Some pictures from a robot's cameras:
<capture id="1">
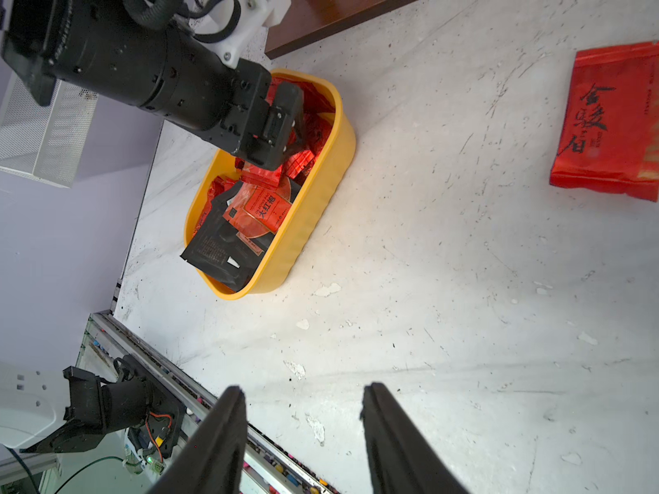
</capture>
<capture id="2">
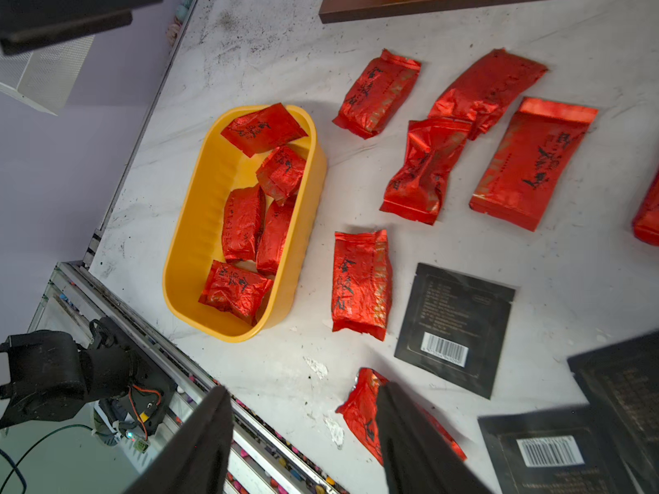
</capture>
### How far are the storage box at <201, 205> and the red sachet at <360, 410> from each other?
Just about 28.6 cm.

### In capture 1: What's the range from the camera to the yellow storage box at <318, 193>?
Around 29.0 cm.

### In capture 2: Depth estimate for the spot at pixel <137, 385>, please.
Roughly 36.8 cm from the viewpoint.

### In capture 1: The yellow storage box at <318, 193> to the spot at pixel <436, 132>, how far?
About 12.8 cm.

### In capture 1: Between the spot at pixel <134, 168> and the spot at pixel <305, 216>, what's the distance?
It comes to 56.9 cm.

